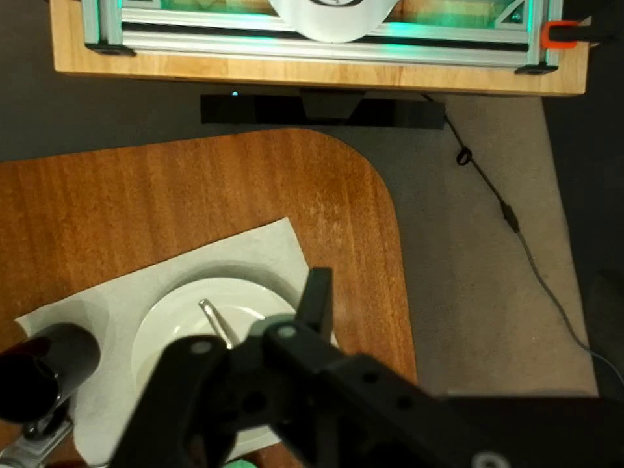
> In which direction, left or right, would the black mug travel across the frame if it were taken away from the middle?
left
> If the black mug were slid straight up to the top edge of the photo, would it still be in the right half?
no
